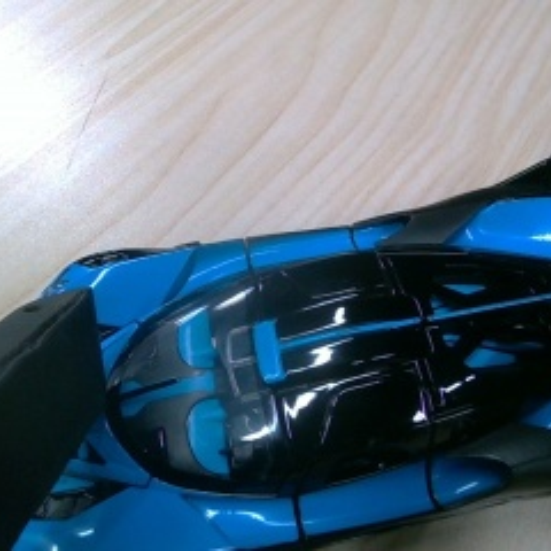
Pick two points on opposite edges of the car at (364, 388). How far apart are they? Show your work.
Physical size ≈ 6.2 cm
Endpoints: (330, 229), (394, 522)
Apparent size = sqrt((394 - 330)^2 + (522 - 229)^2) = 300 px
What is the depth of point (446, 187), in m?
0.153
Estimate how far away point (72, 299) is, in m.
0.082
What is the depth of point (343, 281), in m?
0.097
